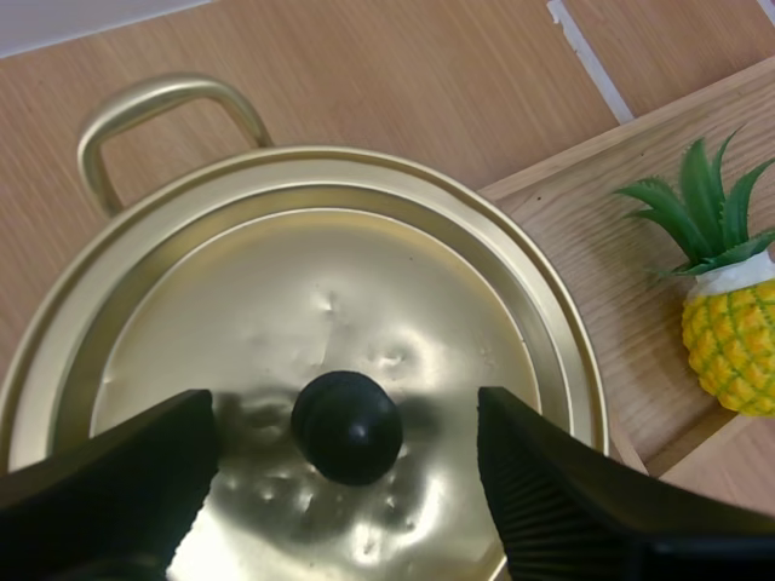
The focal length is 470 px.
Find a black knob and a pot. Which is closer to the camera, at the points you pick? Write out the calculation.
Black knob: pixel (348, 426), depth ≈ 10.8 cm
Pot: pixel (442, 309), depth ≈ 15.2 cm
Compare the depths: 10.8 < 15.2
Answer: black knob
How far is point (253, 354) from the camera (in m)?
0.134
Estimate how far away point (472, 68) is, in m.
0.261
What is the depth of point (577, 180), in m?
0.251
